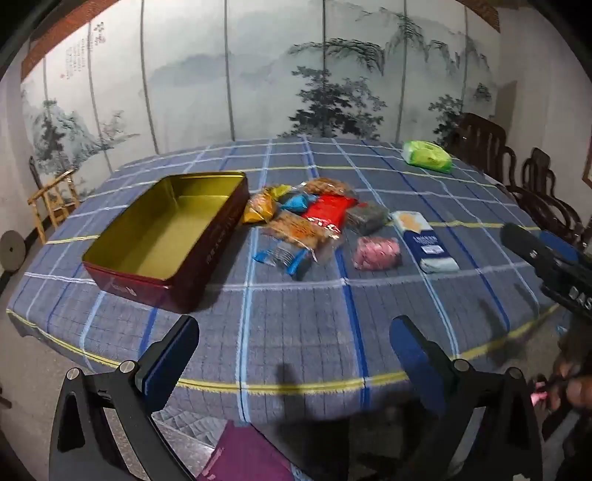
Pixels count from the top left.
I'm about to grab the blue-wrapped snack at (286, 256). How wide is it (cm)?
3.3
what length is the blue-wrapped snack at (286, 256)
(in cm)
5.3
Confirm or deny: the small packet at (366, 218) is wider than 7 cm.
no
What depth does the camera see the red packet at (328, 212) at (cm)?
31.7
Find the distance between the blue-wrapped snack at (286, 256) and the camera. (in cm)
26.0
